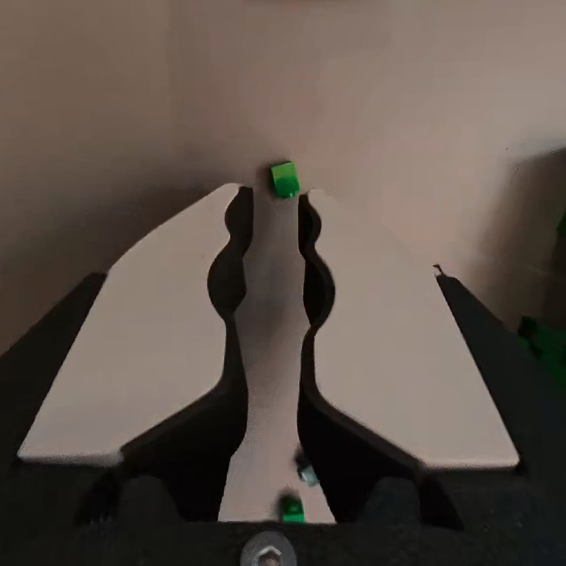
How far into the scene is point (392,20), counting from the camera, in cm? That's 15 centimeters.
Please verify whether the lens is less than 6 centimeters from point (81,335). No
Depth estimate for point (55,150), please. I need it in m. 0.15 meters from the camera.
